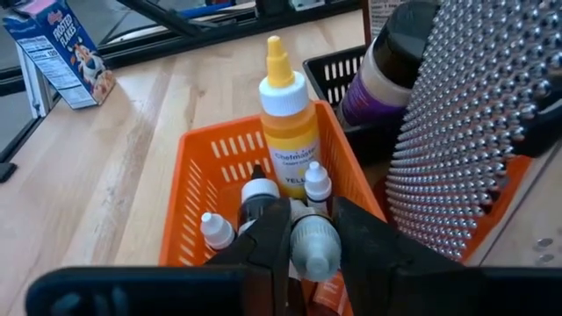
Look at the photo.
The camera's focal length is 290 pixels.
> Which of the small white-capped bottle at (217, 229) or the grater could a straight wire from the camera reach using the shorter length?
The grater.
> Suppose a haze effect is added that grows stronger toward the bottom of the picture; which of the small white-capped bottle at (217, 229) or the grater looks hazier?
The small white-capped bottle.
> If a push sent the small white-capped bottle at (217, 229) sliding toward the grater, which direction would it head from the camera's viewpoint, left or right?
Right.
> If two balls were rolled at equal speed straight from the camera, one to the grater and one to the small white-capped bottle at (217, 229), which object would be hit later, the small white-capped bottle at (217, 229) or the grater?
The small white-capped bottle.
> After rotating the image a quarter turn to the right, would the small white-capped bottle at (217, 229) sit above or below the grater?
Above.
